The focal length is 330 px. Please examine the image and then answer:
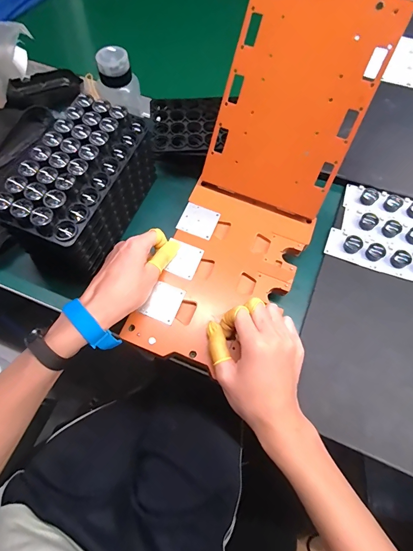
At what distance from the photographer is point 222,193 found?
453mm

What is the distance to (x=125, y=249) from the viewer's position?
0.37 meters

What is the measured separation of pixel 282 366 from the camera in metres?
0.34

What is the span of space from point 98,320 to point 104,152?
0.645 feet

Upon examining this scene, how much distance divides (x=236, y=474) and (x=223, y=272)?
293 millimetres

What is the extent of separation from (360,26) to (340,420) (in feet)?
1.36

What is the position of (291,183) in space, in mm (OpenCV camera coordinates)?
(107, -117, 419)

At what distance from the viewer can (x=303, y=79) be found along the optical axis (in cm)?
36.7

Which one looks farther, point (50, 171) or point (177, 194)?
point (177, 194)

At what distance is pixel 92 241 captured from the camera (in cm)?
37.8

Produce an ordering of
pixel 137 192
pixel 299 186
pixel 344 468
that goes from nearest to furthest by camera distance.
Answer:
pixel 299 186, pixel 137 192, pixel 344 468

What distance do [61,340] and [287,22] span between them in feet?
1.34

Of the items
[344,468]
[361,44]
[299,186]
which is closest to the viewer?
[361,44]

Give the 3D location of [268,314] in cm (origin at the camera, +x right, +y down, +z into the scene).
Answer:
(6.6, 4.1, 36.0)

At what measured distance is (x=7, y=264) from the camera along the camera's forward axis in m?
0.43

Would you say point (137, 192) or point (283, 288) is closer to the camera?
point (283, 288)

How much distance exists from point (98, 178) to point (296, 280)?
267 mm

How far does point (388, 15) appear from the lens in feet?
1.06

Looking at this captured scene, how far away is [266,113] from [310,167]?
0.08 m

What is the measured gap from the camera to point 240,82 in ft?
1.27

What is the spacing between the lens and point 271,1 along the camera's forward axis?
1.123ft

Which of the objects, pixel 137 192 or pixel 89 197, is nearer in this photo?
pixel 89 197

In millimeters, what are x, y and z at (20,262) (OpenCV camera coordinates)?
(-249, -18, 436)
